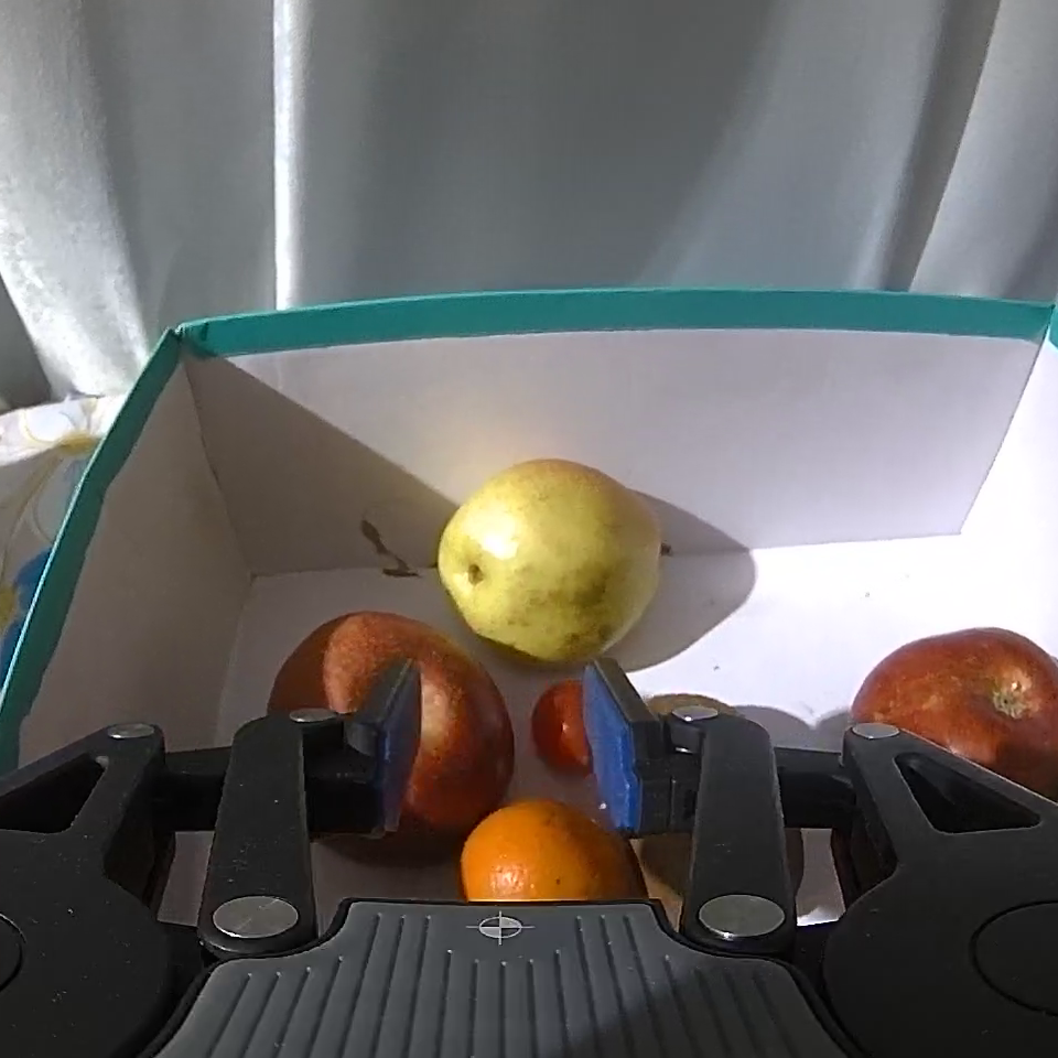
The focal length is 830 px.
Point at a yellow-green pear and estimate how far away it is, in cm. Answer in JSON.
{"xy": [552, 549], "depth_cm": 22.7}
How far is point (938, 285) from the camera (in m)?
0.417
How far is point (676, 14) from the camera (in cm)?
30.5
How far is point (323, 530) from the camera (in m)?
0.278
